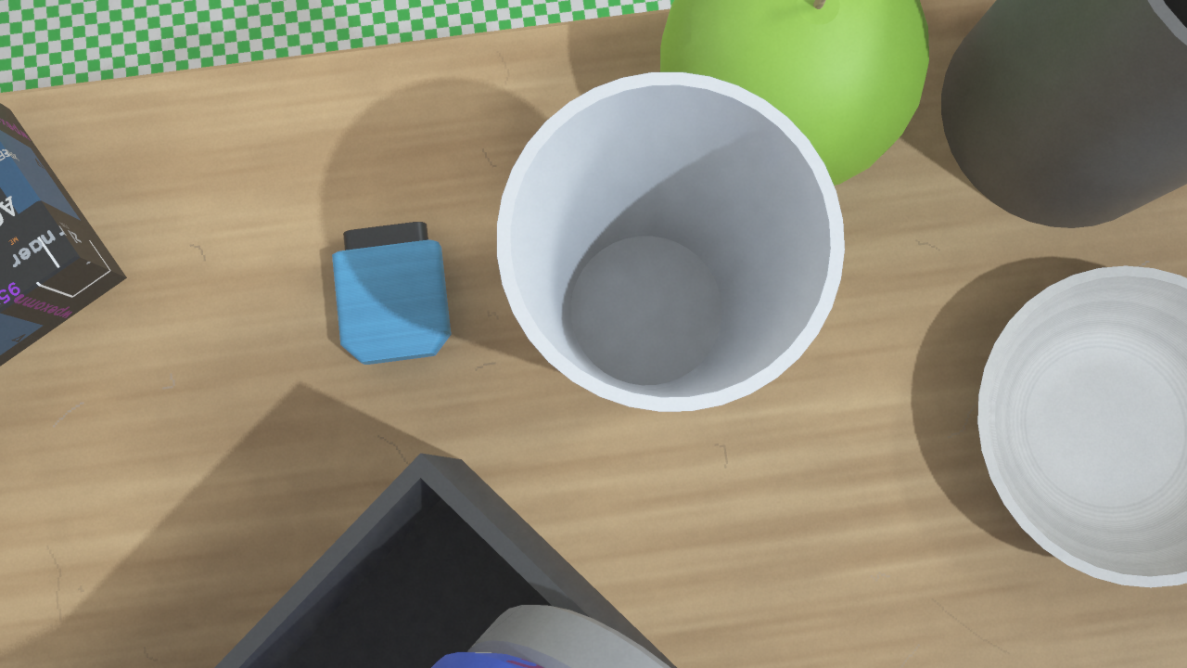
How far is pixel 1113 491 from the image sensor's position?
0.988 feet

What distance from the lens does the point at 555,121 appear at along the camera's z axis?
22.0cm

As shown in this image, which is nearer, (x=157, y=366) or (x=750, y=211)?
(x=750, y=211)

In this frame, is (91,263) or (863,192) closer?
(91,263)

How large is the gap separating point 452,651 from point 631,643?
109 mm

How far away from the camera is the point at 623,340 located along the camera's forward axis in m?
0.307

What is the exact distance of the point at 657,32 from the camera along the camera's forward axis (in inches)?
12.84

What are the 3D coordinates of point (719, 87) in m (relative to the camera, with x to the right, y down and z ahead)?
(0.028, -0.055, 0.221)

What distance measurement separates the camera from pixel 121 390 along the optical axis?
30.9 cm

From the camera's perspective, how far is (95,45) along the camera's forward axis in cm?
132.1

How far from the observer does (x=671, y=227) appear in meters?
0.302

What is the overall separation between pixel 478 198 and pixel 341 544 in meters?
0.129

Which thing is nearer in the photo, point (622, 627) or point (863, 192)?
point (622, 627)

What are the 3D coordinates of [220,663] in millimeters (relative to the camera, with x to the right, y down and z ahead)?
(-84, 74, 225)

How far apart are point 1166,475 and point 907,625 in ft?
0.298

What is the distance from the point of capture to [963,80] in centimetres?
30.3

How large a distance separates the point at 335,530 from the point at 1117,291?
0.246 metres
